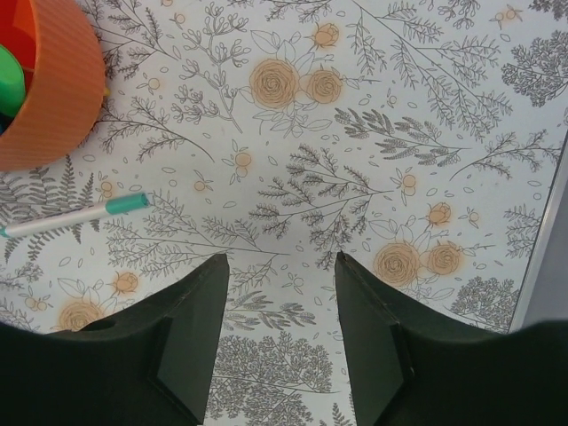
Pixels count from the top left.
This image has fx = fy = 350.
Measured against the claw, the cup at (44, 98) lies left.
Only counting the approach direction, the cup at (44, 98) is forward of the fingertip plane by 11 centimeters.
